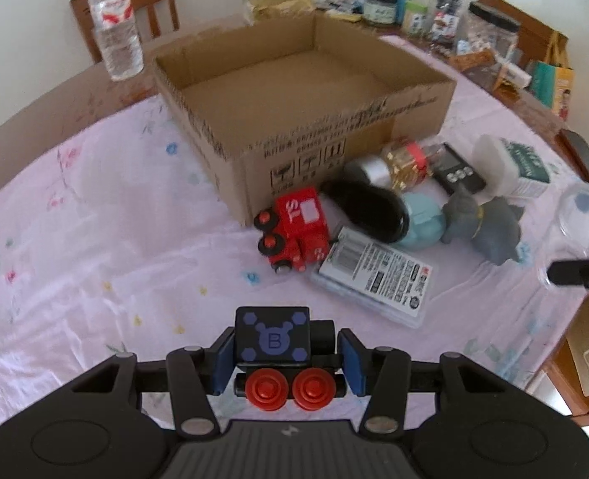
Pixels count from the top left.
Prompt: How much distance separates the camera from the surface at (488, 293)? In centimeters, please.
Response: 21.8 centimeters

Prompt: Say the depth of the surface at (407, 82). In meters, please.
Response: 0.315 meters

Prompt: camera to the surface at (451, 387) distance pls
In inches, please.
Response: 2.8 inches

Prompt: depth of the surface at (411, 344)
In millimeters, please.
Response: 198 millimeters

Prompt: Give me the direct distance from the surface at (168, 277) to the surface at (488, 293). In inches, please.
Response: 10.0 inches

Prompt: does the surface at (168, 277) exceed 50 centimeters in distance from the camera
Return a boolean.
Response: false

